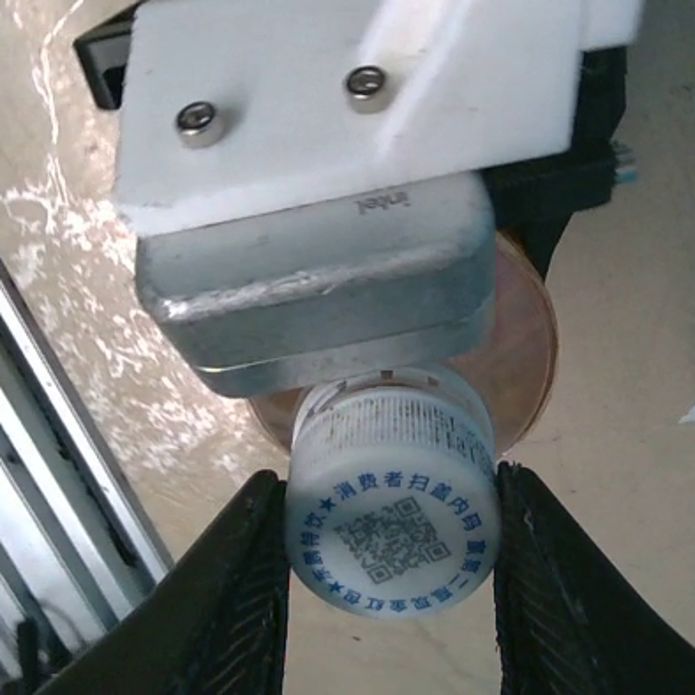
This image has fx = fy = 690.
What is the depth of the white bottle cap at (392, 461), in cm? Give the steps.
Real size ≈ 3.3 cm
Endpoints: (392, 371), (392, 616)
Size in pixels = 616 - 371 = 245 px
Distance from the camera = focal length * real size / size in pixels = 690 * 3.3 / 245 = 9.3 cm
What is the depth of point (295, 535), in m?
0.089
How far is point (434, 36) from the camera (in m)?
0.075
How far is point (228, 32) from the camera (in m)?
0.092
